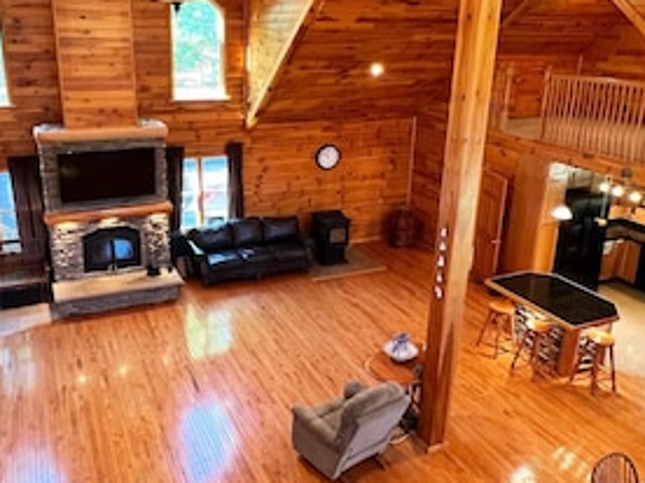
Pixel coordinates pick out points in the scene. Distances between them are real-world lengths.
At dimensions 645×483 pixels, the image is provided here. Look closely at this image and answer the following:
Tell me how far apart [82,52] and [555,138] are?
6.19m

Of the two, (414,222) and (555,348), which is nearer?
(555,348)

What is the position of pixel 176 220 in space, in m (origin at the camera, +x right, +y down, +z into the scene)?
(-2.37, -0.36, 9.17)

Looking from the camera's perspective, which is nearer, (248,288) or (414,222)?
(248,288)

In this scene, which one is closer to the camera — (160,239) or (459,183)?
(459,183)

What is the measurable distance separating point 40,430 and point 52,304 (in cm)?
259

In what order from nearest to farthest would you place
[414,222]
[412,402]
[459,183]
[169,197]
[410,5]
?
[459,183] → [412,402] → [410,5] → [169,197] → [414,222]

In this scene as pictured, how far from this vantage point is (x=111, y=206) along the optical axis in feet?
25.8

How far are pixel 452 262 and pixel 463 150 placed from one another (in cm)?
92

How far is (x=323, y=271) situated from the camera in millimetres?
9444

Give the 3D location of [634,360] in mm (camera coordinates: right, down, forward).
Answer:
(3647, 1383, 7360)

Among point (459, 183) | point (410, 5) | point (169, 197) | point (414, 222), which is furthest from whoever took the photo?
point (414, 222)

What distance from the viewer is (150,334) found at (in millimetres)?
7286

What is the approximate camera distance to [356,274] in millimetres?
9442

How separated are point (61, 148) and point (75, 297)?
198 centimetres

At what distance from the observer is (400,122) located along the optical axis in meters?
10.5

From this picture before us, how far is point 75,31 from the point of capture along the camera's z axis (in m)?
7.02

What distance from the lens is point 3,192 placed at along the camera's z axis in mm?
7963

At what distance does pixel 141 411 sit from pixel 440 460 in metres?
2.89

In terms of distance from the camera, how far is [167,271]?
8324 millimetres

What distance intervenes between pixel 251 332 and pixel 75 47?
4259 mm

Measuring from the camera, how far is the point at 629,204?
919 centimetres

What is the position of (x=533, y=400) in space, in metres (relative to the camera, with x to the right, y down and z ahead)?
(2.17, 1.64, 6.43)
